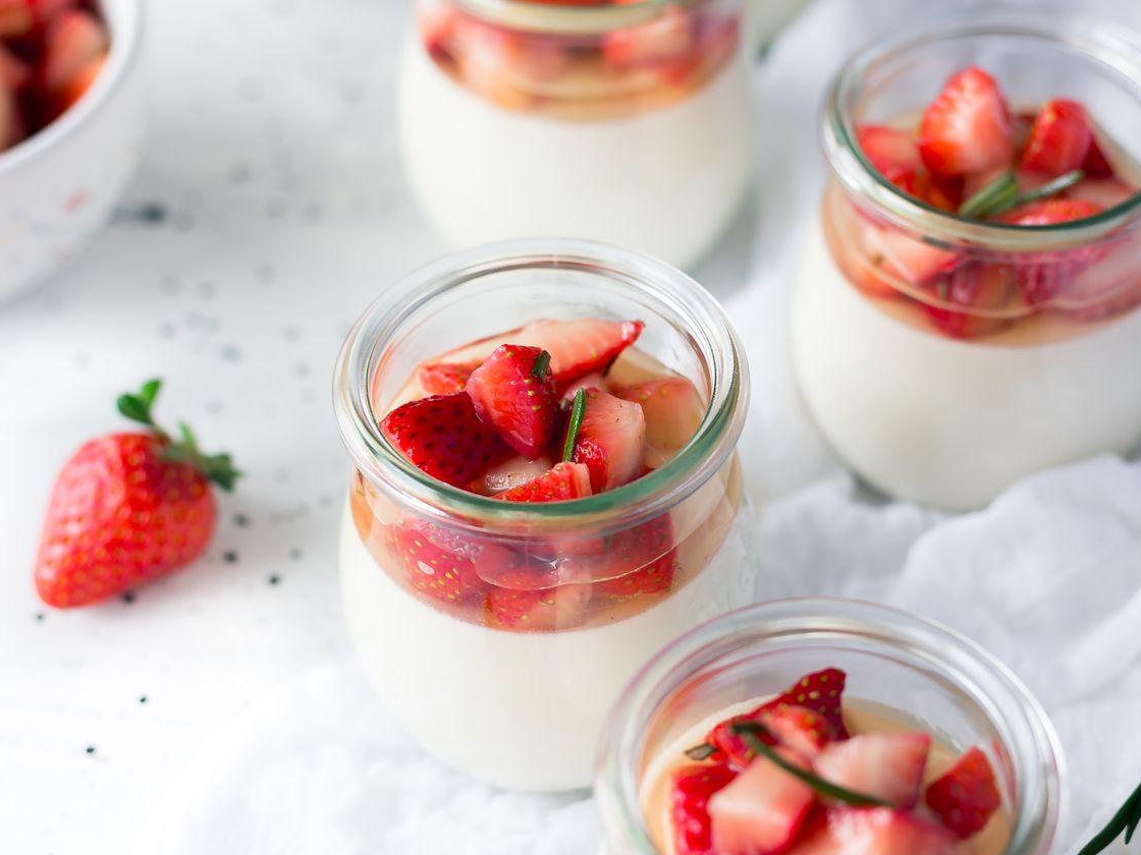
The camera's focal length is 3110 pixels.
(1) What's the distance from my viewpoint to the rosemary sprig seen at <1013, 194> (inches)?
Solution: about 22.6in
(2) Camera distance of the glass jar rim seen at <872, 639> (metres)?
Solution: about 0.505m
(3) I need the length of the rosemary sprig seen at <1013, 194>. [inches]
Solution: about 0.9in
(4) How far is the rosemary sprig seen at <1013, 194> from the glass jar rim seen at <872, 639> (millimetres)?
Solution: about 109mm
